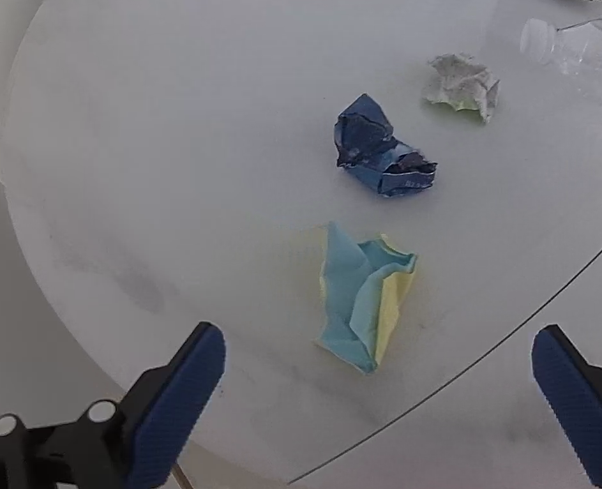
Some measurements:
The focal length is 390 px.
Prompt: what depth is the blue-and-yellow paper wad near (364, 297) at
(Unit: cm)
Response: Somewhere near 16.7 cm.

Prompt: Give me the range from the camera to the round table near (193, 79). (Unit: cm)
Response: Around 26.1 cm.

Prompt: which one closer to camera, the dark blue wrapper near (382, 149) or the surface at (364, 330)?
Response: The surface at (364, 330) is in front.

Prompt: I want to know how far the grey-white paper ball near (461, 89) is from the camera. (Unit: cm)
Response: The camera is 21.0 cm from the grey-white paper ball near (461, 89).

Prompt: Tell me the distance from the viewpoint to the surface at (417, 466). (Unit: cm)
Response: Its depth is about 15.6 cm.

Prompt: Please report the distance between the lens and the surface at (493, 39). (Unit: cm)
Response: Somewhere near 24.4 cm.

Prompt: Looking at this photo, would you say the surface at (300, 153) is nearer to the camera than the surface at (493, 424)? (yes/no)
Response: No

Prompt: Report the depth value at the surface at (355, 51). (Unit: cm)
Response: 25.2 cm or so.

